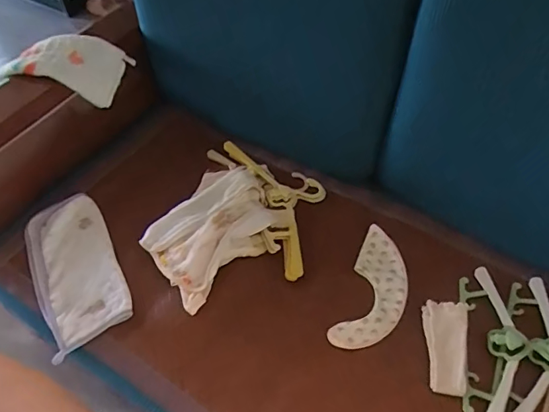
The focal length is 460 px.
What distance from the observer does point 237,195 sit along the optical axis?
739mm

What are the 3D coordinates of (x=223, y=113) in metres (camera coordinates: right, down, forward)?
(-0.100, -0.180, 0.887)

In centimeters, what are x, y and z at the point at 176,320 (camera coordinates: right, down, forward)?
(-14.9, 17.5, 69.4)

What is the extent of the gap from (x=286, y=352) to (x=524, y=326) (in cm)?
37.2

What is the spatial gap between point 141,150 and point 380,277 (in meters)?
0.472

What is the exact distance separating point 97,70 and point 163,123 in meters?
0.202

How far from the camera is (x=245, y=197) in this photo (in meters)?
0.747

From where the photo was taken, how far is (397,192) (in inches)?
32.62

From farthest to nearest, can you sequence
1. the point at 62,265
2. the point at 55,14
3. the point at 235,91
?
the point at 55,14
the point at 235,91
the point at 62,265

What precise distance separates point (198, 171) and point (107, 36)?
1.087 ft

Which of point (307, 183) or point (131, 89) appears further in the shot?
point (307, 183)

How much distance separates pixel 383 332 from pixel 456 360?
108 millimetres

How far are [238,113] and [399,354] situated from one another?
1.693 feet

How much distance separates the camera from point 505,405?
0.627m

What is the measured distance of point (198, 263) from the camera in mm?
689

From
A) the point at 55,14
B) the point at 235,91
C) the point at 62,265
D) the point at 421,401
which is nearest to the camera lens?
the point at 421,401

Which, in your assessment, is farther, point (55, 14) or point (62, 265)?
point (55, 14)

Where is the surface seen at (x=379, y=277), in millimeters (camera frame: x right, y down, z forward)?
(167, 114, 725)

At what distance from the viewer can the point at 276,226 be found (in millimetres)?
751

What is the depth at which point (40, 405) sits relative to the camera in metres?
0.217

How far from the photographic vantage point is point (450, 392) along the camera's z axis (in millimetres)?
642

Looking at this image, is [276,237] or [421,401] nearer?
[421,401]

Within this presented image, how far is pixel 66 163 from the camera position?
2.944 feet
